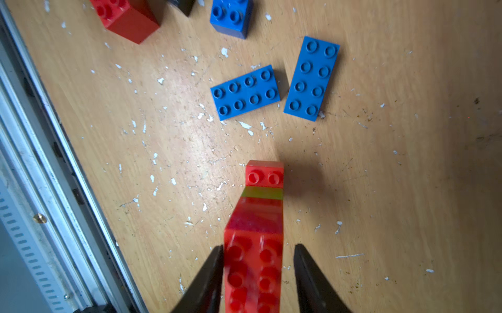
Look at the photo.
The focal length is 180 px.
(1) Which way should the end effector shift to line up with the small blue brick at <318, 52>, left or right? Use a full sentence.
Solution: Relative to the gripper, the small blue brick at <318, 52> is on the right.
(2) What is the projected distance from the fingertips to the small blue brick at <318, 52> along the approach direction? Use a full sentence.
Solution: The fingertips would draw level with the small blue brick at <318, 52> after a forward move of 0.110 m.
(3) Sideways, where's the lime green brick at <263, 192> compared to the fingertips? Use a full sentence.
Solution: Seen from the wrist camera, the lime green brick at <263, 192> is offset from the fingertips by 0.006 m to the right.
(4) Would a 0.07 m advance of the TCP along its approach vector fall short of the lime green brick at <263, 192>?
Solution: no
